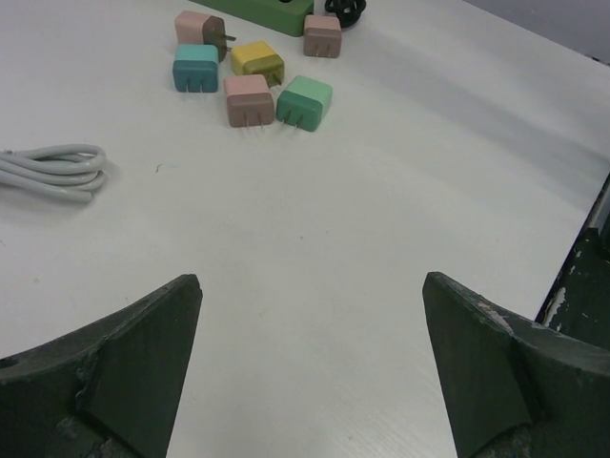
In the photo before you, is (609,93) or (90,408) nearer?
(90,408)

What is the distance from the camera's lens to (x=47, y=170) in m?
0.302

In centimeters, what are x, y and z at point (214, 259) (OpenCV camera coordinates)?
(-6.6, 2.2, 30.3)

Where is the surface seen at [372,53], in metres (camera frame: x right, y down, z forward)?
(0.079, -0.205, 0.479)

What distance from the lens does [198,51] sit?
0.407 metres

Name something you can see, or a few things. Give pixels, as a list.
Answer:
- coiled white cord [21, 172]

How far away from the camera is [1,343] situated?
0.841 feet

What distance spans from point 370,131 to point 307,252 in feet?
0.506

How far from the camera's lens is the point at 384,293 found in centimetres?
29.9

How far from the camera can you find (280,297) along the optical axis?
0.290 meters

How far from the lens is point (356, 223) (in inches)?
13.12

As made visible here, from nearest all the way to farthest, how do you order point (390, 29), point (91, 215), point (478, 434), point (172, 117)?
point (478, 434) → point (91, 215) → point (172, 117) → point (390, 29)

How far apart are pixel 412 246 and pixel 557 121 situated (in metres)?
0.257

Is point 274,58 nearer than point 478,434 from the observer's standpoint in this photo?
No

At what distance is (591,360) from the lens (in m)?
0.072

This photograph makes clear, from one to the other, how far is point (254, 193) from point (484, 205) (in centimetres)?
20.1

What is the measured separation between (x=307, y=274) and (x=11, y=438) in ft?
0.811

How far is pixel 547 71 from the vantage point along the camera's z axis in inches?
19.46
